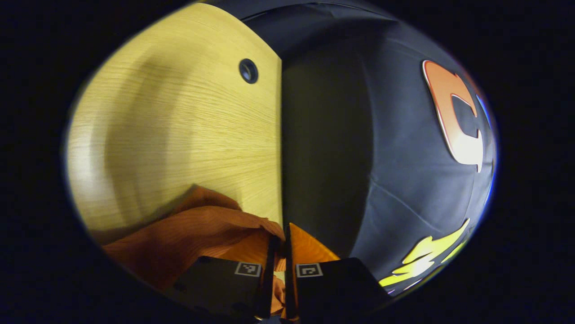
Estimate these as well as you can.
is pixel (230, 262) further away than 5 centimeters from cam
Yes
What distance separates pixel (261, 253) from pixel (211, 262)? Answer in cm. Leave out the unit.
3.7
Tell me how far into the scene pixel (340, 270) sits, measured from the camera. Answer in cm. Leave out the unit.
5.4
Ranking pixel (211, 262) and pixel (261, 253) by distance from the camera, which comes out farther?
pixel (261, 253)
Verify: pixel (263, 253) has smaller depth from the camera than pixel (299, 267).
No
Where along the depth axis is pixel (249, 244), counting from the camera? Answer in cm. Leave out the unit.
9.4
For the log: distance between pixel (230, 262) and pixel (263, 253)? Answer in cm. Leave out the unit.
2.8
